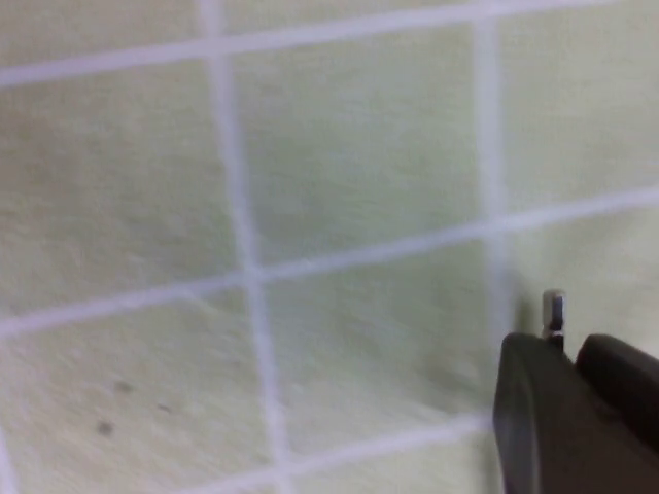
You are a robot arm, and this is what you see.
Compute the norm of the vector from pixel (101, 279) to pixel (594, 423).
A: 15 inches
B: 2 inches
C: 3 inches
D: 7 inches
C
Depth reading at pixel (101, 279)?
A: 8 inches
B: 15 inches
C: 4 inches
C
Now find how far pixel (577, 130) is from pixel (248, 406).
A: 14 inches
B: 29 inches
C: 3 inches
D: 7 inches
C
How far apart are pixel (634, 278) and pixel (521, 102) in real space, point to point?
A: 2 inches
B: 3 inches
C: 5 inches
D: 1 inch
A
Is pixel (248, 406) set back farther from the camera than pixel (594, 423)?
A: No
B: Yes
B
